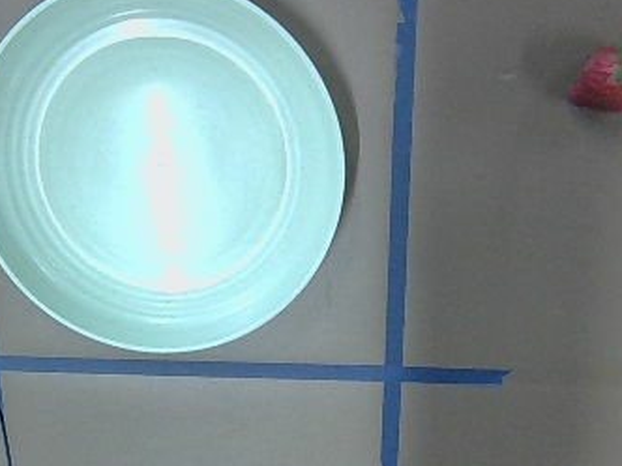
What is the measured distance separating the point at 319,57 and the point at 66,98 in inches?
5.24

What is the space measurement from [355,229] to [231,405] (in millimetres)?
129

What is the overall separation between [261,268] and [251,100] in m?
0.09

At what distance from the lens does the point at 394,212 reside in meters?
0.47

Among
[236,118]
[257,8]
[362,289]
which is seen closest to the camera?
[257,8]

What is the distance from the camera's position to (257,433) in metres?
0.51

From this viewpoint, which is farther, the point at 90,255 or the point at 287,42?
the point at 90,255

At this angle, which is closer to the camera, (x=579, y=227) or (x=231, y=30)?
(x=231, y=30)

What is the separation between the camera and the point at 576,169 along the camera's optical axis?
18.20 inches

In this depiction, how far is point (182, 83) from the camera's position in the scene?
452 mm

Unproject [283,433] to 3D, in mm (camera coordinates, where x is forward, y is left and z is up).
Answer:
(513, 16, -118)

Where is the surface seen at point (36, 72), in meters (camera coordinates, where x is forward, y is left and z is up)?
(0.446, 0.141, 0.083)

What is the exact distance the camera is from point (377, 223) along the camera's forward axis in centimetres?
47.5

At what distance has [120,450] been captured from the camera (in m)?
0.52

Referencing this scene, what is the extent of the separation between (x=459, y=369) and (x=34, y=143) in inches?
10.41

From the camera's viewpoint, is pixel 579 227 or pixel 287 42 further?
pixel 579 227

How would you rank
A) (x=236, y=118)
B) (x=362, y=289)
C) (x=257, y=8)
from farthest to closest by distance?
(x=362, y=289) → (x=236, y=118) → (x=257, y=8)

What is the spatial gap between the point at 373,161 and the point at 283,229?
0.06 m

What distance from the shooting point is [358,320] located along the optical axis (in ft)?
1.61

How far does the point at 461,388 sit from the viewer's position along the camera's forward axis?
49.9cm

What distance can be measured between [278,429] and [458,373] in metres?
0.11

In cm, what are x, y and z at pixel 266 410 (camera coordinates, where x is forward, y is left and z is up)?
(50.9, 2.6, -10.4)

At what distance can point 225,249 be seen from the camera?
474 mm
